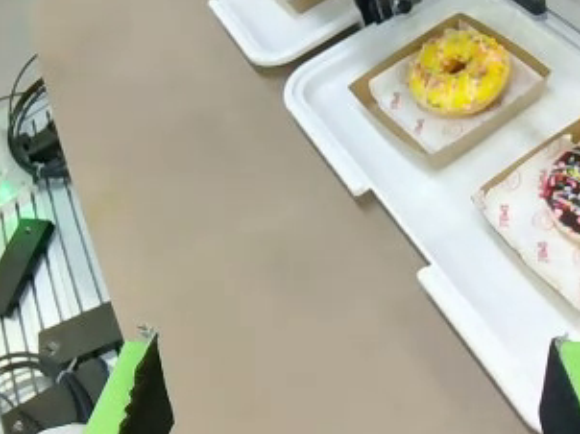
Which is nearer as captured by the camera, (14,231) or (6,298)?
(6,298)

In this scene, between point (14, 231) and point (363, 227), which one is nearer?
point (363, 227)

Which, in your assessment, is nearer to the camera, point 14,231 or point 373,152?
point 373,152

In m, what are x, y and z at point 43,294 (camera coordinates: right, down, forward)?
(-0.328, 0.107, 0.885)

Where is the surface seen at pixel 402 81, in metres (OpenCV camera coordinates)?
(0.107, -0.128, 0.646)

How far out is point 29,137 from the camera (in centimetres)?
105.0

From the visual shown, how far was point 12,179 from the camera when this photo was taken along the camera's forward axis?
1.017 meters

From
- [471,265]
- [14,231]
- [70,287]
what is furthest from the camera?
[14,231]

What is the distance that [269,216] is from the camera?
635mm

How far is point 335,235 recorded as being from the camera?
0.597 meters

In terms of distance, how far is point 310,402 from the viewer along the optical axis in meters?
0.516

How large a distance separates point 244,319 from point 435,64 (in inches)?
11.38

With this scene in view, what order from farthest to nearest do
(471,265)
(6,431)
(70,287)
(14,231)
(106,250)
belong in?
(14,231) → (70,287) → (6,431) → (106,250) → (471,265)

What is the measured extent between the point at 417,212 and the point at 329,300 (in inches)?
4.07

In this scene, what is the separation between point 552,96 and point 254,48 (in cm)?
32.6

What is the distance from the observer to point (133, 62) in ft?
2.813

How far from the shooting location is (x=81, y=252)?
905mm

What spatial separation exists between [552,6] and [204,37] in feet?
1.715

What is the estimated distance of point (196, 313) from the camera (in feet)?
1.968

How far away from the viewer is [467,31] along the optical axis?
63.1 centimetres

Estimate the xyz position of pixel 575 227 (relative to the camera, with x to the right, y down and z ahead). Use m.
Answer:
(0.209, 0.010, 0.481)

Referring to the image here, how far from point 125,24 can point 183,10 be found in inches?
3.70

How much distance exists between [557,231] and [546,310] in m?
0.066
